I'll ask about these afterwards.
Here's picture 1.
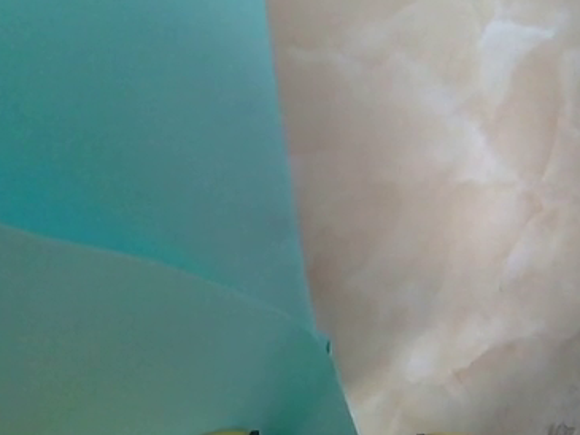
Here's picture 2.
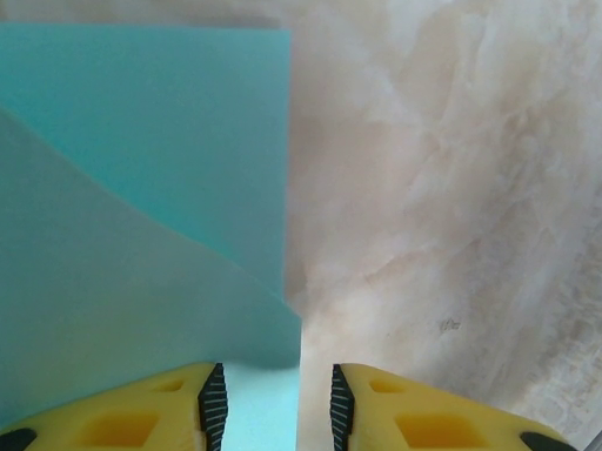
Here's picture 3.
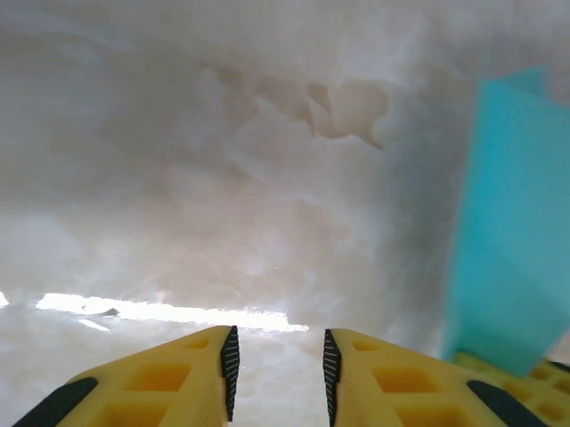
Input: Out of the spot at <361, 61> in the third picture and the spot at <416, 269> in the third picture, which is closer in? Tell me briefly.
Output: The spot at <361, 61> in the third picture, it seems.
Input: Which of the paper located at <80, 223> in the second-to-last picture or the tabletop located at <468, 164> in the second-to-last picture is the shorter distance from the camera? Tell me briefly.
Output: Looks like the paper.
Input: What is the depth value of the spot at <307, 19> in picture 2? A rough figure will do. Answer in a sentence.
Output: Its depth is about 8 cm.
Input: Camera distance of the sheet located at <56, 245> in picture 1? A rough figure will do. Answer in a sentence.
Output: That's 7 cm.
